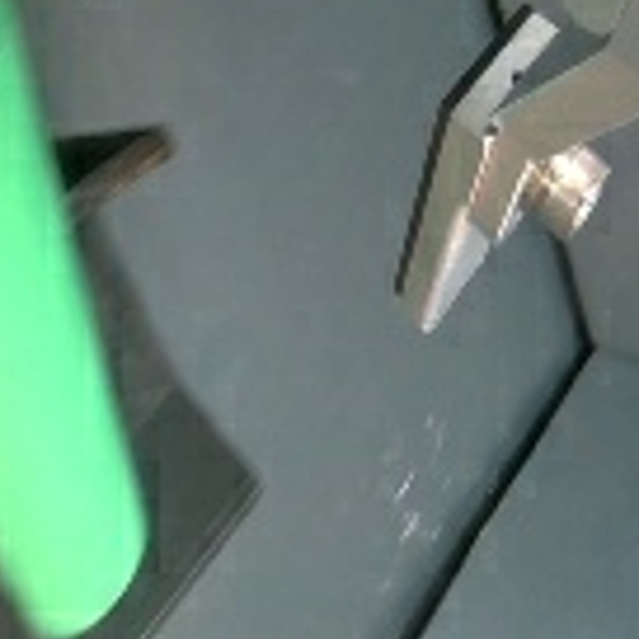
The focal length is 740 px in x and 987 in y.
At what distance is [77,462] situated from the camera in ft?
0.56

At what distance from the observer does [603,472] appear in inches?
15.42

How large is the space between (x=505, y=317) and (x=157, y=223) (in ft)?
0.65

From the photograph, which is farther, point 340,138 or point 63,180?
point 340,138

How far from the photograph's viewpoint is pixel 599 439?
1.305ft

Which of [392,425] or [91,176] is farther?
[392,425]

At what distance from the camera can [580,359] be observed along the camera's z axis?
0.43 meters

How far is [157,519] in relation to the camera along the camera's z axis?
0.24 m

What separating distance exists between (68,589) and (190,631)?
8.9 centimetres

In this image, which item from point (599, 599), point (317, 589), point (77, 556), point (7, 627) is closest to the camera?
point (77, 556)

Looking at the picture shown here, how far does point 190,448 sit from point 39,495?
85 mm

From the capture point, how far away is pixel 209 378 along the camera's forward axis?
27.3 centimetres

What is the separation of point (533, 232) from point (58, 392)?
29.2 cm

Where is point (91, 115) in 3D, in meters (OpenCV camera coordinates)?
(-0.076, -0.051, 0.233)

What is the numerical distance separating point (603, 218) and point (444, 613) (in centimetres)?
16.7

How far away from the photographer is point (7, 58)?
10.9 centimetres

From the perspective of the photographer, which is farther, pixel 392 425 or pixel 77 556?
pixel 392 425

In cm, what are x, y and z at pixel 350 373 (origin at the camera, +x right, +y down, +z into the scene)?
(1.2, 1.7, 31.8)

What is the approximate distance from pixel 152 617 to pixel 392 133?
18.1cm

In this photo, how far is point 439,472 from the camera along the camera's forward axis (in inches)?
14.13

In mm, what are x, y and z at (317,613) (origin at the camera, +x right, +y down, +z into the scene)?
(-2, 92, 318)

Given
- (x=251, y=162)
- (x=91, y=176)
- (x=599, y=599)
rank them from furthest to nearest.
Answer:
(x=599, y=599) > (x=251, y=162) > (x=91, y=176)

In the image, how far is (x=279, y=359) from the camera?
293 mm
